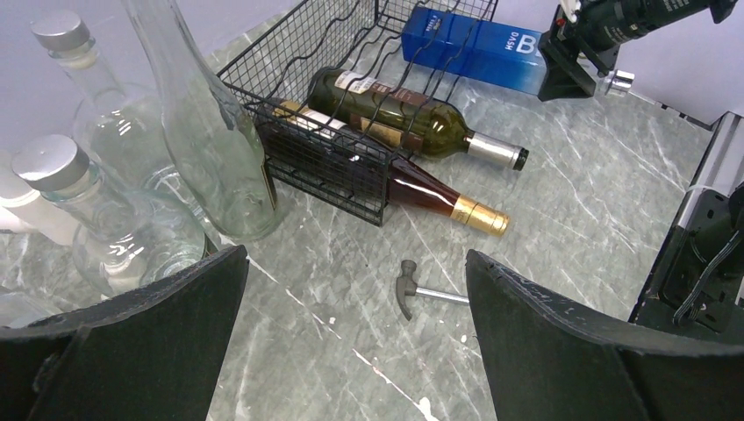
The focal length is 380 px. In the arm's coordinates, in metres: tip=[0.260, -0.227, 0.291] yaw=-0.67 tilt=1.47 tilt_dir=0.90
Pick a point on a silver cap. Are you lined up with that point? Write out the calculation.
Silver cap: at (50, 164)
Going straight down, the gripper lands at: (355, 381)
Gap right in the picture ≈ -0.172 m
Gap up in the picture ≈ 0.068 m
Picture right, in the arm's axes = (cos(yaw), sin(yaw)) = (cos(-0.67), sin(-0.67)) = (0.784, -0.621)
Picture up, in the arm's axes = (-sin(yaw), cos(yaw)) = (0.621, 0.784)
Move = gap right × picture right + gap up × picture up = -0.172 × (0.784, -0.621) + 0.068 × (0.621, 0.784) = (-0.093, 0.160) m
Target = tip + move = (0.260, -0.227) + (-0.093, 0.160) = (0.167, -0.067) m
Length of the move = √((-0.093)² + 0.160²) = 0.185 m
Lined up (within 0.02 m)? 0.185 ≥ 0.02, so no
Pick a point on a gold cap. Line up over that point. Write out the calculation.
Gold cap: at (474, 214)
Going straight down, the gripper lands at: (355, 381)
Gap right in the picture ≈ 0.127 m
Gap up in the picture ≈ 0.166 m
Picture right, in the arm's axes = (cos(yaw), sin(yaw)) = (cos(-0.67), sin(-0.67)) = (0.784, -0.621)
Picture up, in the arm's axes = (-sin(yaw), cos(yaw)) = (0.621, 0.784)
Move = gap right × picture right + gap up × picture up = 0.127 × (0.784, -0.621) + 0.166 × (0.621, 0.784) = (0.203, 0.051) m
Target = tip + move = (0.260, -0.227) + (0.203, 0.051) = (0.463, -0.176) m
Length of the move = √(0.203² + 0.051²) = 0.209 m
Lined up before the move (within 0.02 m)? 0.209 ≥ 0.02, so no
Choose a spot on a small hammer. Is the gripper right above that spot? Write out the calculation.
Small hammer: at (406, 287)
Going straight down, the gripper lands at: (355, 381)
Gap right in the picture ≈ 0.052 m
Gap up in the picture ≈ 0.094 m
Picture right, in the arm's axes = (cos(yaw), sin(yaw)) = (cos(-0.67), sin(-0.67)) = (0.784, -0.621)
Picture up, in the arm's axes = (-sin(yaw), cos(yaw)) = (0.621, 0.784)
Move = gap right × picture right + gap up × picture up = 0.052 × (0.784, -0.621) + 0.094 × (0.621, 0.784) = (0.099, 0.041) m
Target = tip + move = (0.260, -0.227) + (0.099, 0.041) = (0.359, -0.186) m
Length of the move = √(0.099² + 0.041²) = 0.107 m
Lined up (within 0.02 m)? 0.107 ≥ 0.02, so no
